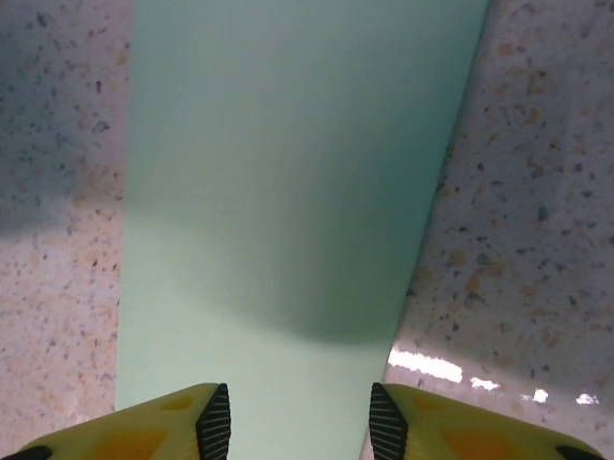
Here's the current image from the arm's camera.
Q1. tool tip to the pale mint-green paper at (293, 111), distance please
In metres, please. Round it.
A1. 0.07

